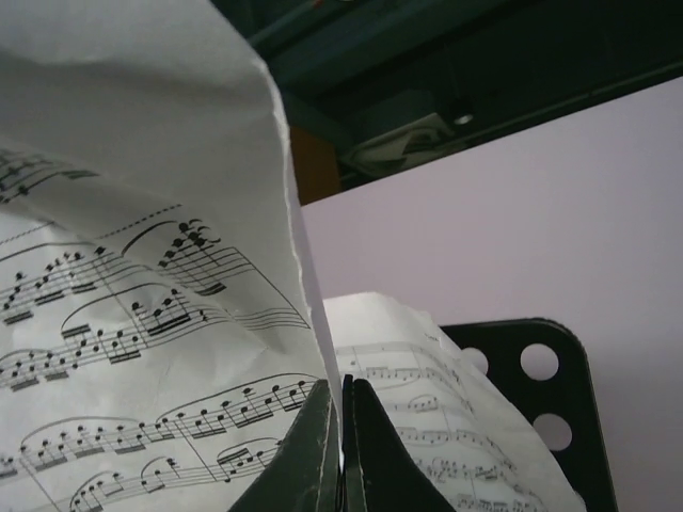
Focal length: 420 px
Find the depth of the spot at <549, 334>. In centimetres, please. 26.6
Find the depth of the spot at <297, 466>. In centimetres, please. 5.8
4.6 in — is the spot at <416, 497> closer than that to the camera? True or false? True
